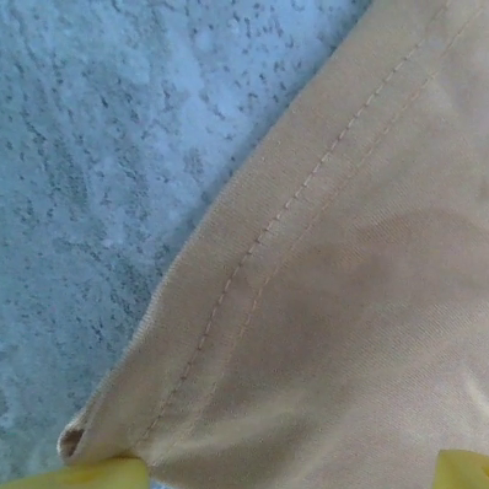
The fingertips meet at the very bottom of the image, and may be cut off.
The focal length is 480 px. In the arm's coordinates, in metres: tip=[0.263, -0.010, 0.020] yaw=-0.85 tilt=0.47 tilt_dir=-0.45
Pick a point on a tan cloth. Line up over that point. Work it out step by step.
Tan cloth: at (426, 273)
Going straight down, the gripper lands at: (269, 454)
Gap right in the picture ≈ 0.038 m
Gap up in the picture ≈ 0.034 m
Picture right, in the arm's axes = (cos(yaw), sin(yaw)) = (cos(-0.85), sin(-0.85)) = (0.660, -0.751)
Picture up, in the arm's axes = (-sin(yaw), cos(yaw)) = (0.751, 0.660)
Move = gap right · picture right + gap up · picture up = 0.038 · (0.660, -0.751) + 0.034 · (0.751, 0.660) = (0.051, -0.006) m
Goal = tip + move = (0.263, -0.010) + (0.051, -0.006) = (0.314, -0.016) m
Length of the move = √(0.051² + (-0.006)²) = 0.051 m
Lined up before the move (within 0.02 m)? 0.051 ≥ 0.02, so no
